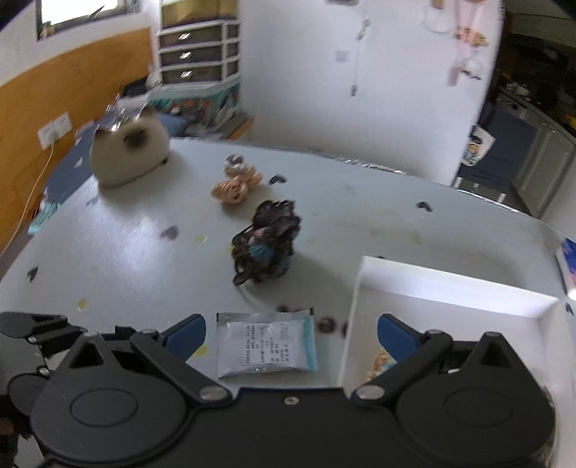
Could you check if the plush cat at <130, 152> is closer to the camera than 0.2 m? No
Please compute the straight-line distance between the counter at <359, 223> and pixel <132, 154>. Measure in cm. 41.1
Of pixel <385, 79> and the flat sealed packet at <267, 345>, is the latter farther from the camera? No
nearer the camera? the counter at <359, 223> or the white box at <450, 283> white box
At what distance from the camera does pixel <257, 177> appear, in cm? 41.6
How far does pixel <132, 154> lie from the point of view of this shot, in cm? 40.2
